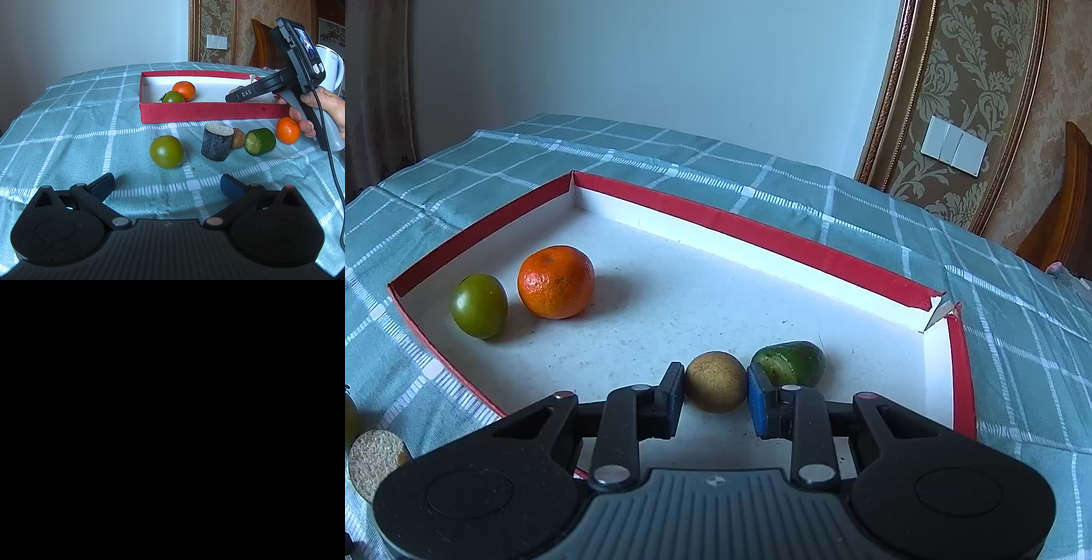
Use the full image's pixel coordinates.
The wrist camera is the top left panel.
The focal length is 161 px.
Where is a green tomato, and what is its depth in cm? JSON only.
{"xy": [166, 152], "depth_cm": 15.5}
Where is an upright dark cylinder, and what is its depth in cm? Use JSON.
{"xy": [217, 142], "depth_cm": 16.9}
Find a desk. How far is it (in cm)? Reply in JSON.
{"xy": [82, 120], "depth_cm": 25.4}
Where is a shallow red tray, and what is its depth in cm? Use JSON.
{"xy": [205, 112], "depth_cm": 23.8}
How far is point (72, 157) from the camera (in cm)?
18.1
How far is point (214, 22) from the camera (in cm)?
77.3
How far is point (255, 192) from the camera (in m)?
0.081
